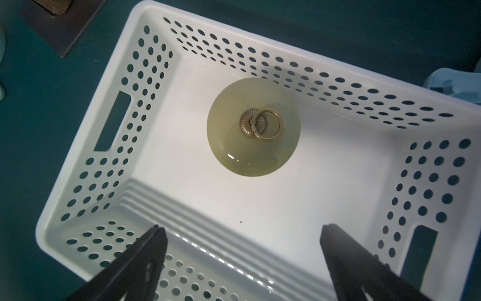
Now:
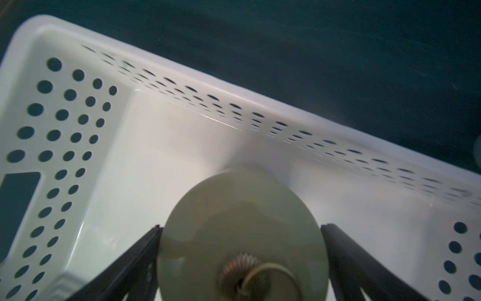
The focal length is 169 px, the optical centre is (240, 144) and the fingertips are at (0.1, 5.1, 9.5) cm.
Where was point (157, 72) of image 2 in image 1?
[206, 30]
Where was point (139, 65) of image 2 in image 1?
[197, 26]
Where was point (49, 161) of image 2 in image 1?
[136, 91]
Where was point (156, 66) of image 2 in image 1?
[207, 24]
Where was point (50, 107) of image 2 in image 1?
[141, 56]
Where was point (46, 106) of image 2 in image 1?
[140, 55]
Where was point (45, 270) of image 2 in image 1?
[124, 169]
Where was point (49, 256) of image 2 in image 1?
[127, 160]
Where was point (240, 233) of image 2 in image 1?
[250, 101]
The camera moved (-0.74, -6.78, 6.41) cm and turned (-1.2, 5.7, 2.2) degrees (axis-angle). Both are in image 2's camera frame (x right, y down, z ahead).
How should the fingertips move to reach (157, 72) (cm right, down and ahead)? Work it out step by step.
In image 1: (206, 30)
Lens distortion: small, but non-square pixels can throw off triangulation
Estimated depth ≈ 9.6 cm
Right of the camera ≈ -4.7 cm
Down from the camera ≈ -3.8 cm
Offset = (right, down, depth) - fingertips = (-4.7, -3.8, 9.6) - (0.1, 5.1, 9.5) = (-4.8, -8.9, 0.1) cm
Would the fingertips close on that exact spot? no
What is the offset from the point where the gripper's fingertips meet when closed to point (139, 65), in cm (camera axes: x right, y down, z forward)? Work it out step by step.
In image 1: (197, 26)
Lens distortion: small, but non-square pixels can throw off triangulation
Estimated depth ≈ 9.4 cm
Right of the camera ≈ -5.7 cm
Down from the camera ≈ -4.1 cm
Offset = (right, down, depth) - fingertips = (-5.7, -4.1, 9.4) - (0.1, 5.1, 9.5) = (-5.8, -9.2, -0.1) cm
Would the fingertips close on that exact spot? no
